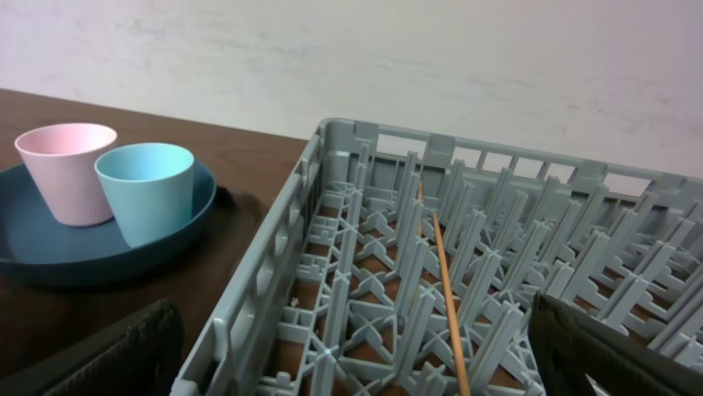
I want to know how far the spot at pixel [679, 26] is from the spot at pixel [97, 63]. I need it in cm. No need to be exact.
Around 88 cm
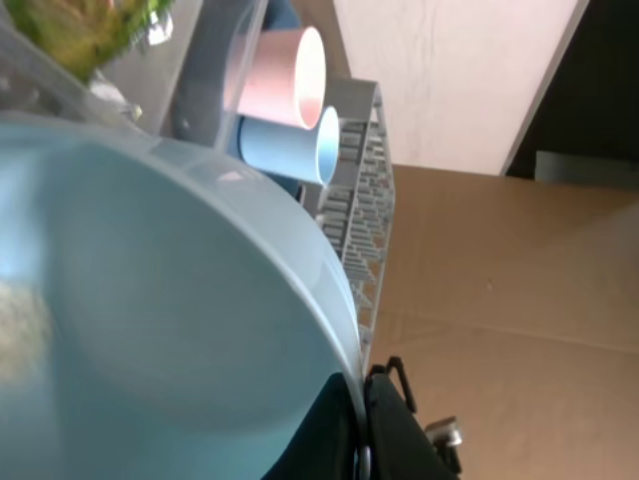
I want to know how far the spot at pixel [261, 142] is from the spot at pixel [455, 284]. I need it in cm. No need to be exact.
Around 83 cm
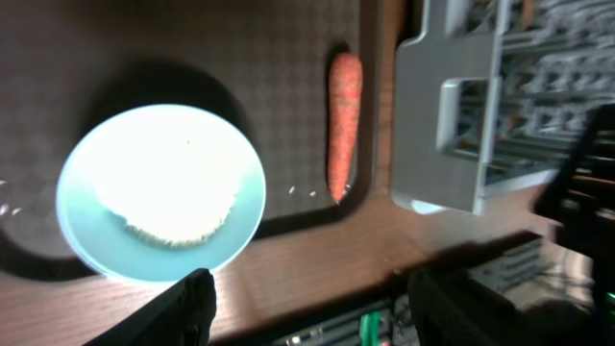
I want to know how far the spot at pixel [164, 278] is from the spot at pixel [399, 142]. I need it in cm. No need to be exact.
Around 24 cm
